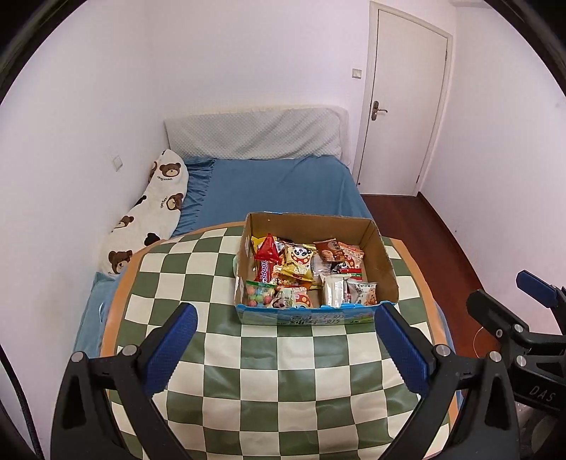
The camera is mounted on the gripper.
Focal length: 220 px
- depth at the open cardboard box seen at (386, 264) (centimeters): 46.2
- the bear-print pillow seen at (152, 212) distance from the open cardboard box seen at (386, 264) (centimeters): 125.3
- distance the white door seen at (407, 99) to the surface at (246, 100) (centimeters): 140.7
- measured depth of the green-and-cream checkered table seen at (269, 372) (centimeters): 39.5
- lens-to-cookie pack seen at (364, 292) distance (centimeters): 45.9
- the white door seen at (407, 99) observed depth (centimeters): 140.8
